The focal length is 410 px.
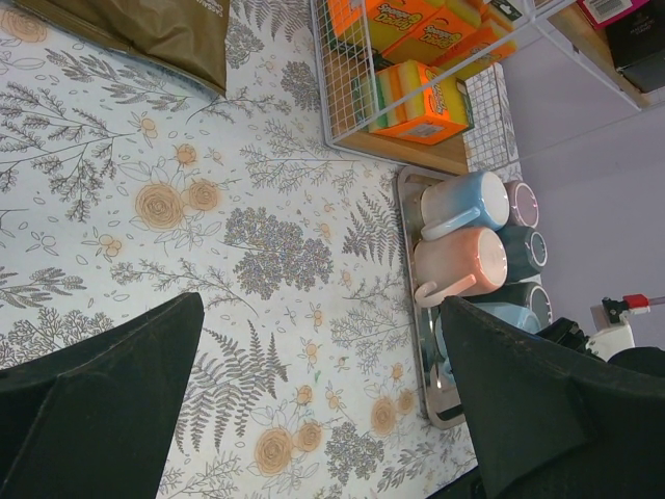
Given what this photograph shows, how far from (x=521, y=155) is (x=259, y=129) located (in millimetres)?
654

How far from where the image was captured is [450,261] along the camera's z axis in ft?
1.626

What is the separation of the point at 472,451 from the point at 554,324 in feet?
0.758

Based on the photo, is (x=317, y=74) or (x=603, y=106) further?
(x=603, y=106)

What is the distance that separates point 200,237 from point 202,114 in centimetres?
11.8

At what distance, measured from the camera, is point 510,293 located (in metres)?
0.569

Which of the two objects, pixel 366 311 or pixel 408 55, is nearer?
pixel 366 311

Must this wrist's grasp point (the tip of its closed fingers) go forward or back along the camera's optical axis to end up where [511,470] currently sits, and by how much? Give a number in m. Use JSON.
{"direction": "back", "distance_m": 0.056}

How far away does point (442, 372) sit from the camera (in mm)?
536

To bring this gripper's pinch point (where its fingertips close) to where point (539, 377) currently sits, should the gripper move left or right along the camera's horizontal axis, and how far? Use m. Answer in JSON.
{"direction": "right", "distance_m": 0.045}

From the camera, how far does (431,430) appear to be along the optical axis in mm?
508

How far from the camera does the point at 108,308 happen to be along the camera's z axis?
300 mm

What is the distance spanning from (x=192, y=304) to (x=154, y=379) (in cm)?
3.6

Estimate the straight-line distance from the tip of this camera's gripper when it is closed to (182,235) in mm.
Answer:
233

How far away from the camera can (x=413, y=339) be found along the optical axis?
1.693 ft

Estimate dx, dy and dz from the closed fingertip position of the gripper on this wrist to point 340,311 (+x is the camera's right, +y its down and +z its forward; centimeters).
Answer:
(1.9, 4.5, 29.6)

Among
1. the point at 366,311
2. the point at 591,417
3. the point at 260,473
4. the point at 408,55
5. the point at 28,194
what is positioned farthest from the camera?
the point at 408,55

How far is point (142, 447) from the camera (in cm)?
10.3

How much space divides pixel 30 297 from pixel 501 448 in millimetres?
297

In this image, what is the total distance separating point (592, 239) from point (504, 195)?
1.104 ft

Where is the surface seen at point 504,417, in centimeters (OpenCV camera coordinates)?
(4.4, 4.0, 9.8)

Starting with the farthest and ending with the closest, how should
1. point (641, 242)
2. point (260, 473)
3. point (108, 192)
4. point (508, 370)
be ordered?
point (641, 242) → point (260, 473) → point (108, 192) → point (508, 370)

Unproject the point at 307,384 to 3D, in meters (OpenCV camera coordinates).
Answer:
(-0.017, 0.129, 0.401)

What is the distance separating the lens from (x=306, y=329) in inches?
16.24

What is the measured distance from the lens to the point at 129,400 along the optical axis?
0.096 meters

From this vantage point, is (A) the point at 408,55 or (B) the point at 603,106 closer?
(A) the point at 408,55

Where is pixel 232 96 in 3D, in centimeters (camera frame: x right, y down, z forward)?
(-9.2, -15.6, 40.3)
